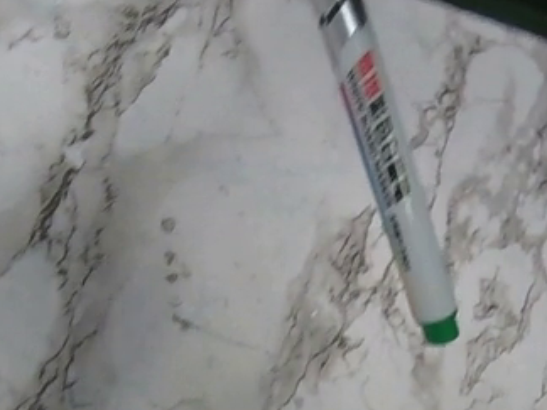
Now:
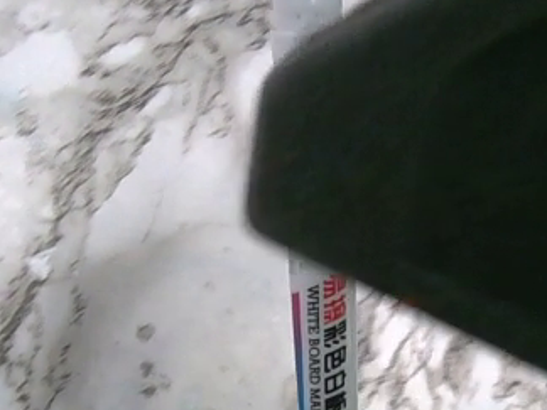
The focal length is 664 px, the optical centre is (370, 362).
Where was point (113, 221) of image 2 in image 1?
[138, 123]
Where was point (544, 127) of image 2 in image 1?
out of view
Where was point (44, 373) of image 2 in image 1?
[80, 252]
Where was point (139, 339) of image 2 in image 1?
[163, 231]
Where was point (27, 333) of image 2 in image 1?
[65, 214]
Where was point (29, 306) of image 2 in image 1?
[66, 190]
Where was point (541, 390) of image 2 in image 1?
[516, 315]
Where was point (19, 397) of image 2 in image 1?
[58, 271]
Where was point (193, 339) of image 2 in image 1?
[209, 236]
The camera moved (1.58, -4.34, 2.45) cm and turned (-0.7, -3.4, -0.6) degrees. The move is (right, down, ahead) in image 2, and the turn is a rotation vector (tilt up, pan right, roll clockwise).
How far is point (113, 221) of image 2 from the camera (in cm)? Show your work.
Same point in image 1: (138, 123)
Lens distortion: small
Corrected for the turn = (138, 123) rotated by (0.7, 3.4, 0.6) degrees = (183, 116)
Parallax in y = 116 - 221 = -105 px
Pixels from centre = 116 - 362 = -246 px
Depth = (focal length * move down - pixels from centre * move ahead) / parallax = (664 * (-4.34) - (-246) * 2.45) / (-105) = (-2881.76 - (-602.7)) / (-105) = -2279.06 / (-105) = 21.7 cm
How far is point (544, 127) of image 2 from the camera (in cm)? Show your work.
Same point in image 1: out of view, so can't triangulate
Depth by eye ≈ 3.7 cm
